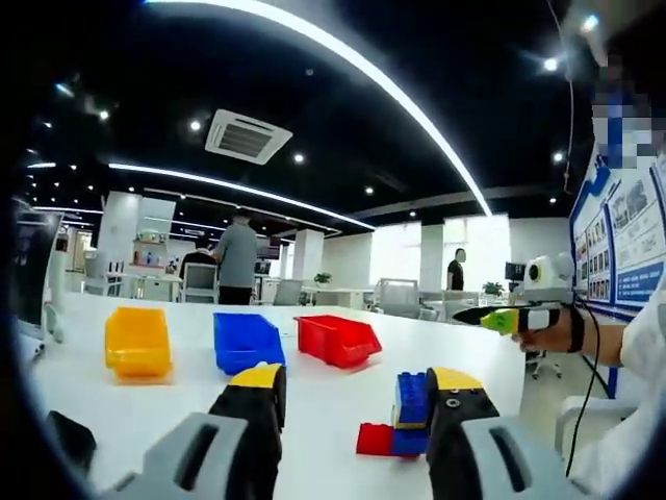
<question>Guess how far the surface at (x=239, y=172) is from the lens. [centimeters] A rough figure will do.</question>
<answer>Estimated at 332 cm.</answer>
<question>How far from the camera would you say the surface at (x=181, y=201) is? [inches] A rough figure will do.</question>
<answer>Maybe 163 in.</answer>
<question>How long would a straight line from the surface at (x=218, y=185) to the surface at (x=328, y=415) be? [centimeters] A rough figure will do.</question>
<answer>They're about 483 cm apart.</answer>
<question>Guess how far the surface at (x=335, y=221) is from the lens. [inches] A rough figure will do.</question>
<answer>Its depth is about 223 in.</answer>
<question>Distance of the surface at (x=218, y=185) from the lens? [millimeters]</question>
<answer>Around 3766 mm.</answer>
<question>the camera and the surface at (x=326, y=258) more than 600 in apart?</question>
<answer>No.</answer>
